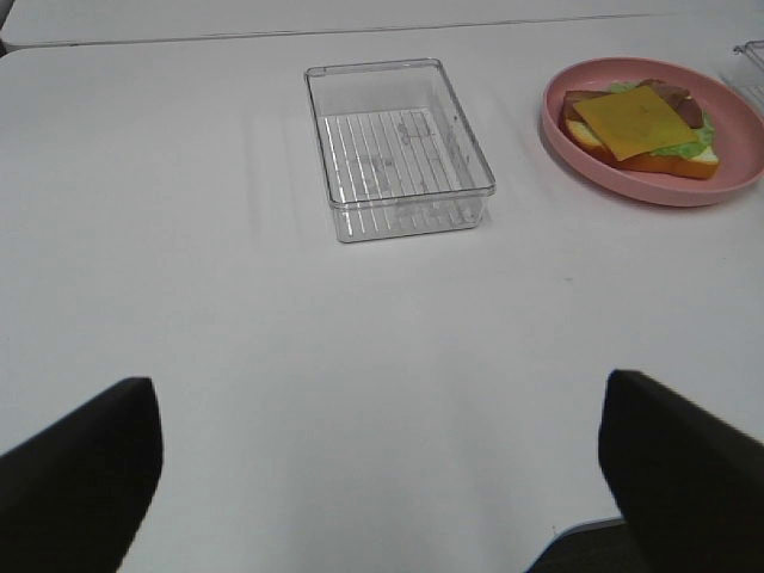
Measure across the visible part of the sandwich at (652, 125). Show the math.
True size ≈ 13.8 cm
Edges: (562, 114), (714, 133)
Size in pixels = √((714 − 562)² + (133 − 114)²) = 153 px
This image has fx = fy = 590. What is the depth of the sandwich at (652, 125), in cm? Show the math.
Depth = focal length × true size ÷ size in pixels = 590 × 13.8 ÷ 153 = 53.2 cm
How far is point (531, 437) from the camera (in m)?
0.382
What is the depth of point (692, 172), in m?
0.540
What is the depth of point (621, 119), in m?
0.557
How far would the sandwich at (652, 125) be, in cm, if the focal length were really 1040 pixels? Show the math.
Depth = focal length × true size ÷ size in pixels = 1040 × 13.8 ÷ 153 = 93.8 cm
